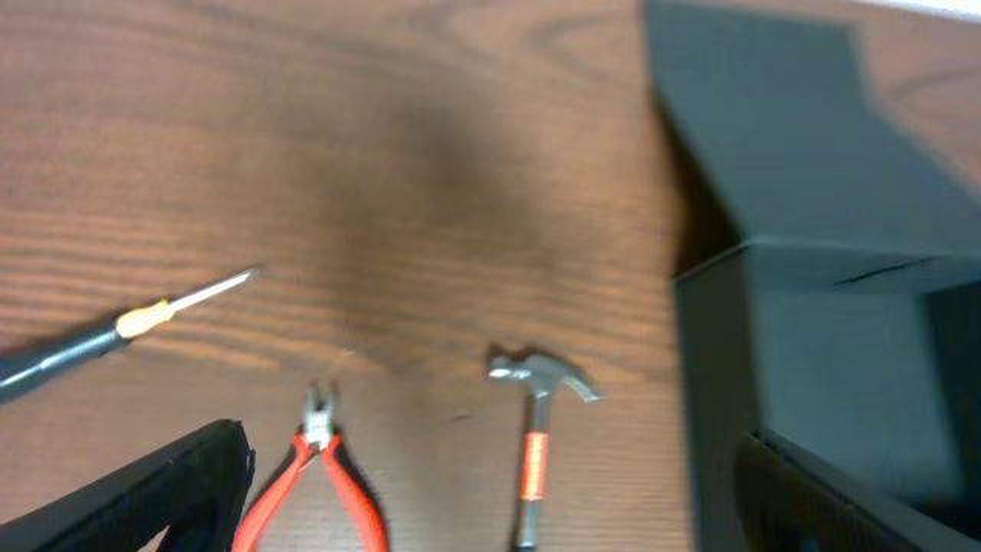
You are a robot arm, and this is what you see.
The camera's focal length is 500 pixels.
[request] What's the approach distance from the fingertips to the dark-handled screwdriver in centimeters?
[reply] 12.7 centimeters more.
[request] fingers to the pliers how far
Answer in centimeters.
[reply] Something like 19.9 centimeters.
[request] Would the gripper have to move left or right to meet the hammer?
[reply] Right for the hammer.
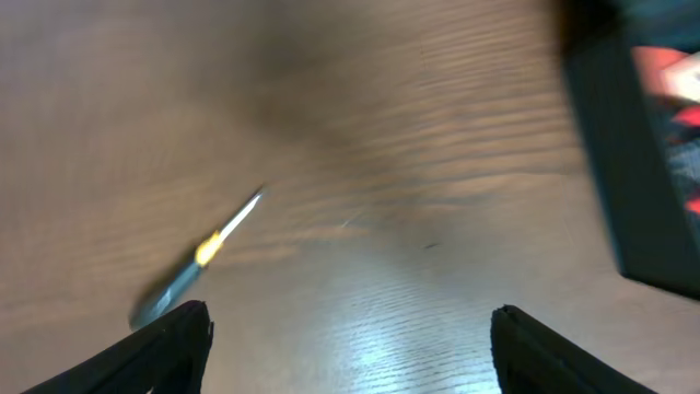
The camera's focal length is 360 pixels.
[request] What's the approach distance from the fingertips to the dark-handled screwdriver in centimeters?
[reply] 14.4 centimeters more.
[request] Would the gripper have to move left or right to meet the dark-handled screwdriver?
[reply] Left for the dark-handled screwdriver.
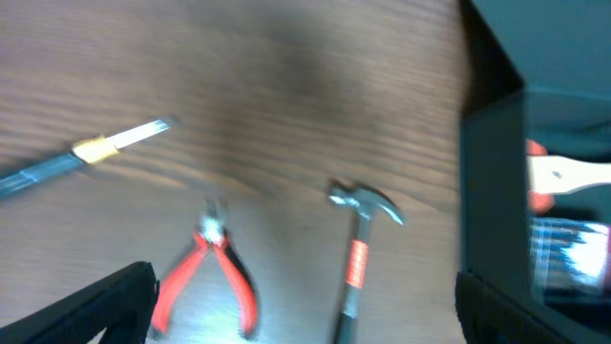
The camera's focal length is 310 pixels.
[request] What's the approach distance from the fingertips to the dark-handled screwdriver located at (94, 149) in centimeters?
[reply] 15.1 centimeters more.
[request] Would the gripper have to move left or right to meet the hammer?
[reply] Right for the hammer.
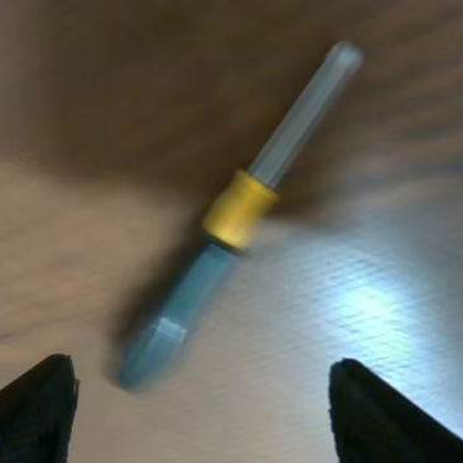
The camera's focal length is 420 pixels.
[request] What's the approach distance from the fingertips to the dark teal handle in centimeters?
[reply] 5.8 centimeters more.
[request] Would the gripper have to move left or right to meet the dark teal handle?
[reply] Left for the dark teal handle.
